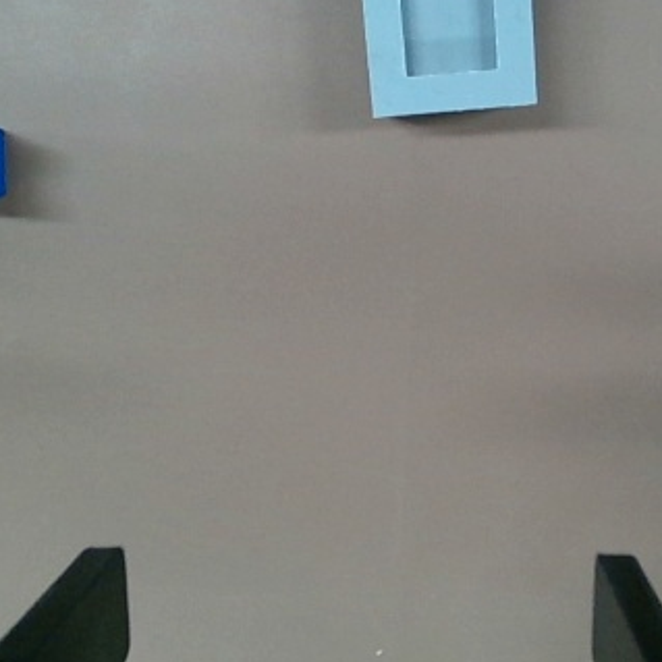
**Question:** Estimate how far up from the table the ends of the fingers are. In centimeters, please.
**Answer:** 38.7

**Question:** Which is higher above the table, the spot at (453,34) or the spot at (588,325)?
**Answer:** spot at (453,34)

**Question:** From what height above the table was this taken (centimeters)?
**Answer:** 52.7

